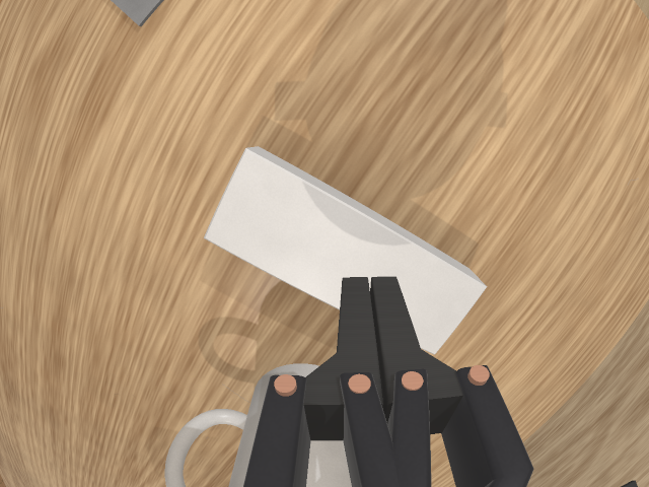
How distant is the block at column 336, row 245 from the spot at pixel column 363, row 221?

0.6 in

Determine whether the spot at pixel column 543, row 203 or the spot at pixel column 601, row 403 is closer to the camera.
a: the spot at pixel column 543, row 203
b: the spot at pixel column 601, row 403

a

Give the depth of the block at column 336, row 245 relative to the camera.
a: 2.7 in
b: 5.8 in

b

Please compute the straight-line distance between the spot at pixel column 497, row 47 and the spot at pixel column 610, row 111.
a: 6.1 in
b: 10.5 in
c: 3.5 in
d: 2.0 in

c

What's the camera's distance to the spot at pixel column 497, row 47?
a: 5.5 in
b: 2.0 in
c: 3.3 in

a

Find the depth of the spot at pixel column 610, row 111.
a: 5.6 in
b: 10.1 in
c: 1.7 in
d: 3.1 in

a

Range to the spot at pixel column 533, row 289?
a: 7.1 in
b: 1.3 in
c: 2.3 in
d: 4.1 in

a

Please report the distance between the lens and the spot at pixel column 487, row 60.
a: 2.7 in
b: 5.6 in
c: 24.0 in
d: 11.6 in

b

